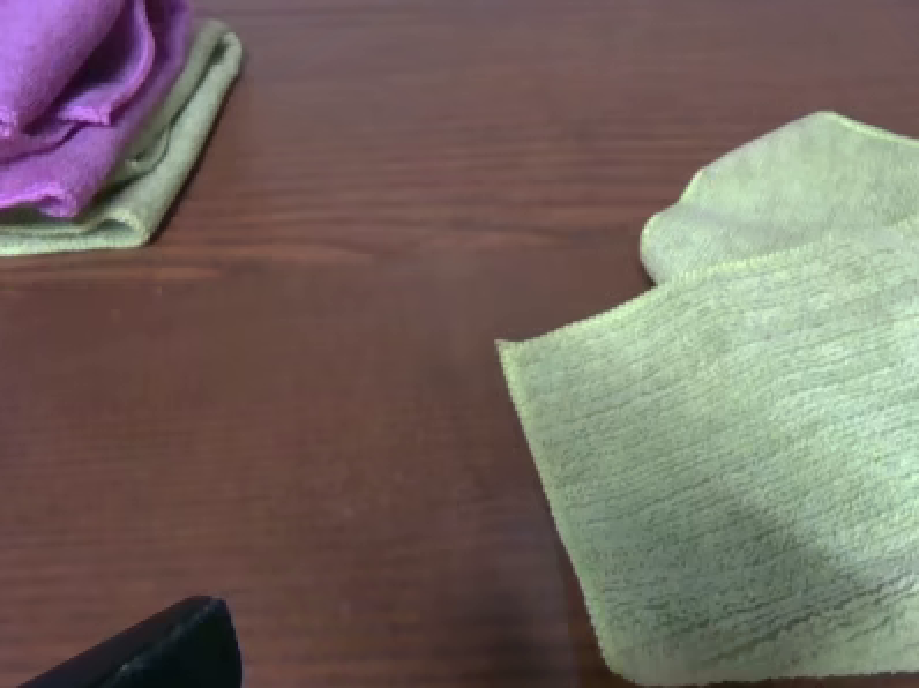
In the approach direction, what's the distance between the fingertips and the purple cloth @ <1, 86> in centimetres?
About 20.4 cm, forward only.
quick check: the purple cloth @ <1, 86> left or right of the tool tip
It's left for the purple cloth @ <1, 86>.
